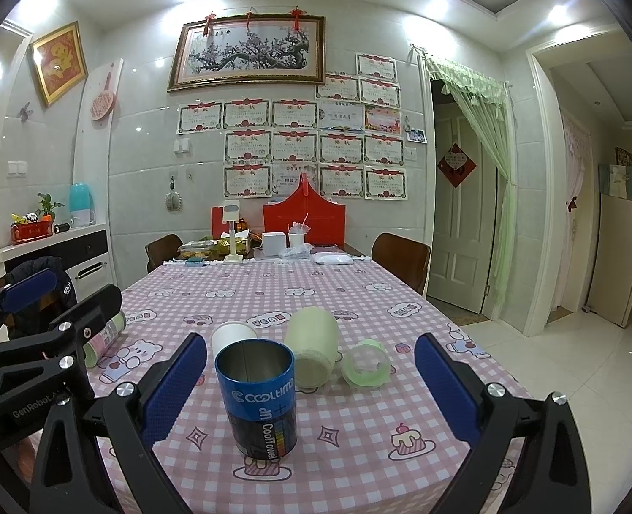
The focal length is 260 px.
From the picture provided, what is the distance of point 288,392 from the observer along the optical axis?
18.6 cm

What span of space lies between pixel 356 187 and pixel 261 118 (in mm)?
686

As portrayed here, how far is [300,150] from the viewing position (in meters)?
1.392

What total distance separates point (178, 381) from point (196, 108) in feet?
5.296

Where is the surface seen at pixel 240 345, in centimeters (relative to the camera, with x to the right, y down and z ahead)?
(-6.8, 8.0, 22.1)

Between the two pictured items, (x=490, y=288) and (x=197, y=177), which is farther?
(x=490, y=288)

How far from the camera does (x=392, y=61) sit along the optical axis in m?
1.323

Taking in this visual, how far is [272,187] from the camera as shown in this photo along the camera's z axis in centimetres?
141.5

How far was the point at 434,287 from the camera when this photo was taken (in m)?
2.473

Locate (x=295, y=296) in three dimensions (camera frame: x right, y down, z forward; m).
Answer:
(-0.049, 0.097, 0.631)

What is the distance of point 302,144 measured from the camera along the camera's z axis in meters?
1.385

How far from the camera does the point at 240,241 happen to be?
41.39 inches

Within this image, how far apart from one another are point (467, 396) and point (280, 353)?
177mm

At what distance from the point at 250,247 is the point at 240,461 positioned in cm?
103.5

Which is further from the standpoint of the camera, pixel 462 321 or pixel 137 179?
pixel 462 321

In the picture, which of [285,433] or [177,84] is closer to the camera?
[285,433]

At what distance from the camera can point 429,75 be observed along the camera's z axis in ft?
4.436
